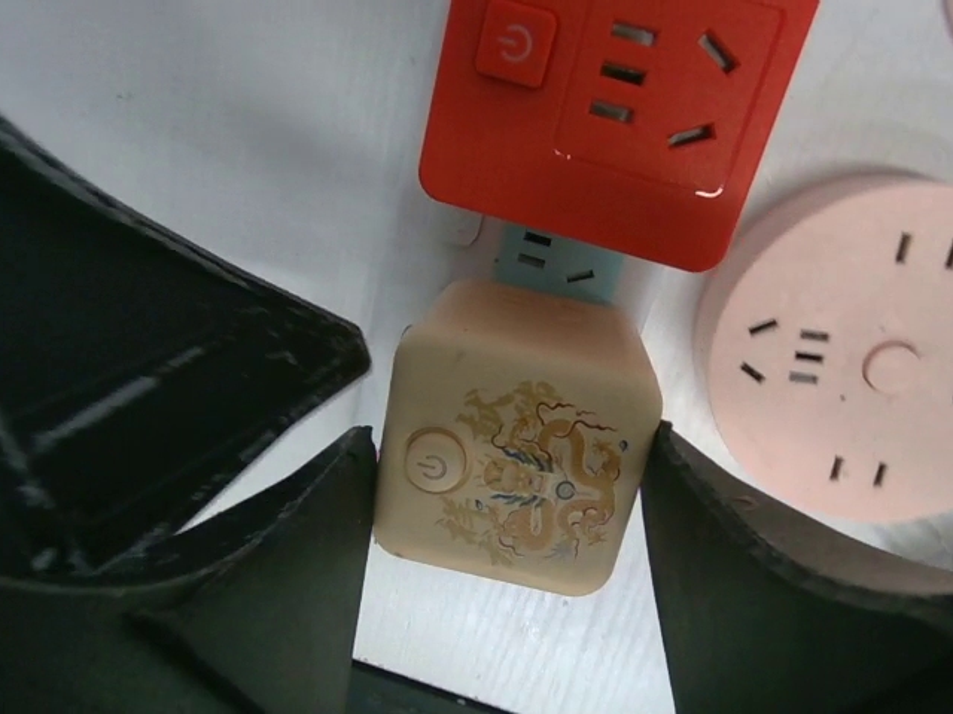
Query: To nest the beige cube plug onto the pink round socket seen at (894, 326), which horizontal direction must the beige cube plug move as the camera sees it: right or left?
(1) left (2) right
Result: 2
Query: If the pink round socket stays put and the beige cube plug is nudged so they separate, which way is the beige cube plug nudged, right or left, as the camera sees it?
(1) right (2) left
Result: 2
